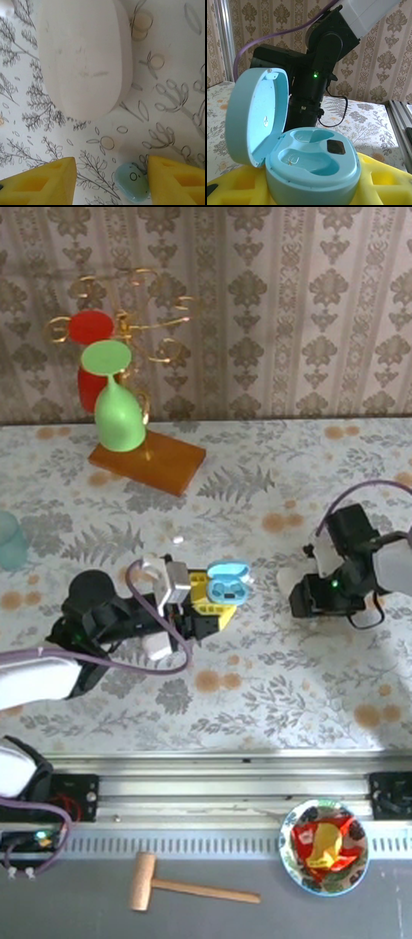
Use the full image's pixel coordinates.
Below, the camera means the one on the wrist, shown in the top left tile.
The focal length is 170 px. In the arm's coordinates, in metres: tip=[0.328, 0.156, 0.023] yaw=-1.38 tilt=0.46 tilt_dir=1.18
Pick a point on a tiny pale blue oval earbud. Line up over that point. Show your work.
Tiny pale blue oval earbud: at (131, 187)
Going straight down, the gripper lands at: (118, 155)
Gap right in the picture ≈ 0.011 m
Gap up in the picture ≈ -0.012 m
Picture right, in the arm's axes = (cos(yaw), sin(yaw)) = (cos(-1.38), sin(-1.38)) = (0.190, -0.982)
Picture up, in the arm's axes = (-sin(yaw), cos(yaw)) = (0.982, 0.190)
Move = gap right × picture right + gap up × picture up = 0.011 × (0.190, -0.982) + (-0.012) × (0.982, 0.190) = (-0.010, -0.013) m
Target = tip + move = (0.328, 0.156) + (-0.010, -0.013) = (0.318, 0.143) m
Length of the move = √((-0.010)² + (-0.013)²) = 0.016 m
Lined up to begin with (within 0.02 m)? 0.016 < 0.02, so yes
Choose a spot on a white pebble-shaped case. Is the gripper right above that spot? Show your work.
White pebble-shaped case: at (84, 55)
Going straight down, the gripper lands at: (118, 155)
Gap right in the picture ≈ -0.004 m
Gap up in the picture ≈ 0.057 m
Picture right, in the arm's axes = (cos(yaw), sin(yaw)) = (cos(-1.38), sin(-1.38)) = (0.190, -0.982)
Picture up, in the arm's axes = (-sin(yaw), cos(yaw)) = (0.982, 0.190)
Move = gap right × picture right + gap up × picture up = -0.004 × (0.190, -0.982) + 0.057 × (0.982, 0.190) = (0.055, 0.015) m
Target = tip + move = (0.328, 0.156) + (0.055, 0.015) = (0.383, 0.171) m
Length of the move = √(0.055² + 0.015²) = 0.057 m
Lined up (within 0.02 m)? 0.057 ≥ 0.02, so no
